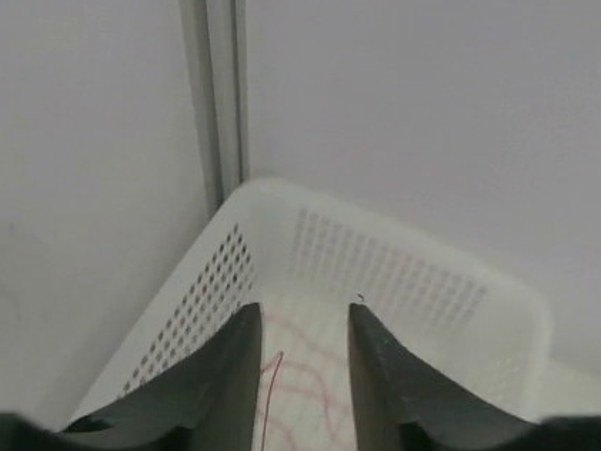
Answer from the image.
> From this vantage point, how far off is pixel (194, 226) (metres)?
0.472 m from the camera.
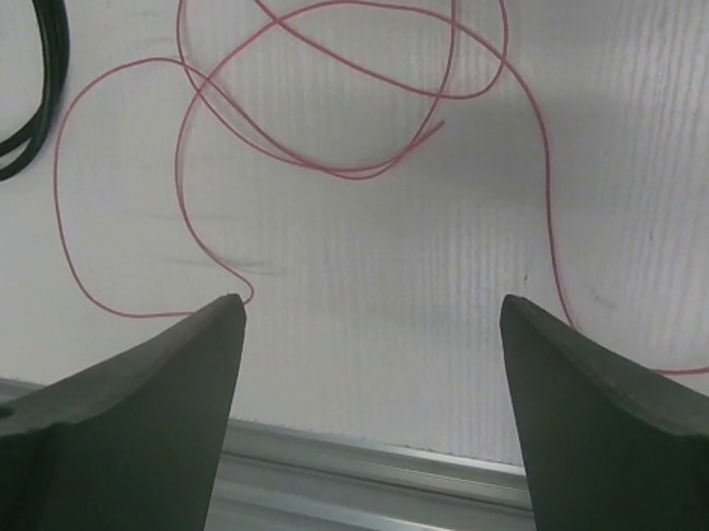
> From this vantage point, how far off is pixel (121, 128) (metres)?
0.262 m from the camera.
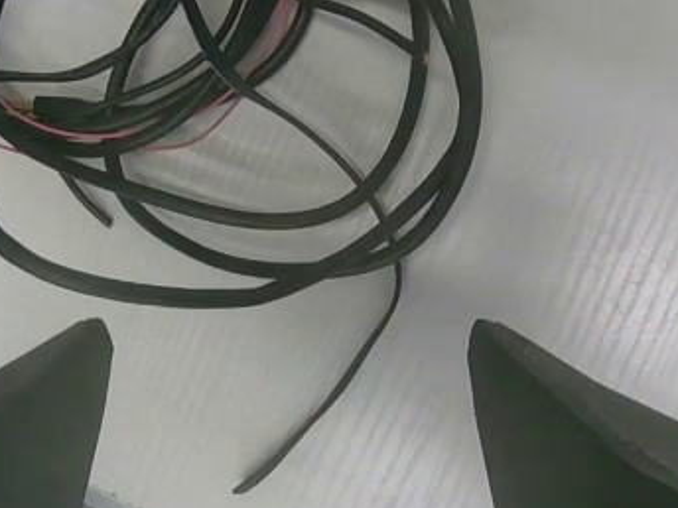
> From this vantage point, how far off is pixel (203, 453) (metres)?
0.277 m from the camera.
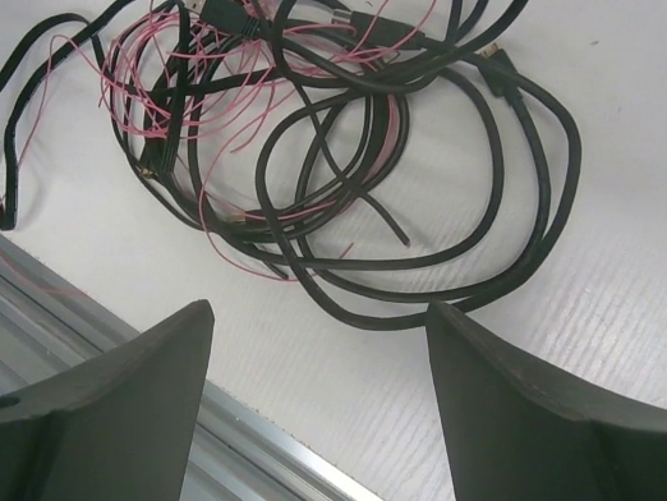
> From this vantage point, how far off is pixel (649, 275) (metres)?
0.240 m from the camera.
